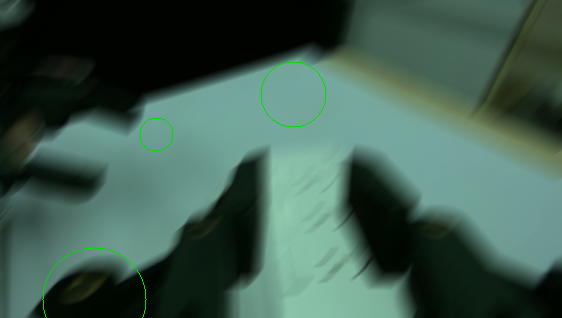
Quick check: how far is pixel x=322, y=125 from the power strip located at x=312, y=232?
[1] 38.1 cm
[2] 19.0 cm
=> 2
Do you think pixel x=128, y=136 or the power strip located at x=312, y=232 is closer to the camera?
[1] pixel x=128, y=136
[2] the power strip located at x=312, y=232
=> 2
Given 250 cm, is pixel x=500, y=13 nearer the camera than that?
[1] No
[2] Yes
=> 2
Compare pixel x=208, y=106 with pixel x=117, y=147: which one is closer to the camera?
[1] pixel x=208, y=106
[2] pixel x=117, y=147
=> 2
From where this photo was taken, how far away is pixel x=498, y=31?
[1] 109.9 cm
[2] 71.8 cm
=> 1
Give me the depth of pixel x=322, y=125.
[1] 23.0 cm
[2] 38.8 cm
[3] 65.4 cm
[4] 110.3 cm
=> 2
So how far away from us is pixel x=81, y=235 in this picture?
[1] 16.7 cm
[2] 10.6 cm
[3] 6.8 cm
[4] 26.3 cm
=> 4
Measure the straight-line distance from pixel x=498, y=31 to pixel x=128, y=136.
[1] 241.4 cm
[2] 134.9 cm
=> 2
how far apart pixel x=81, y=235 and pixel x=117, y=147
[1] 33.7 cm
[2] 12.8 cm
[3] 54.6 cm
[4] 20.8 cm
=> 2
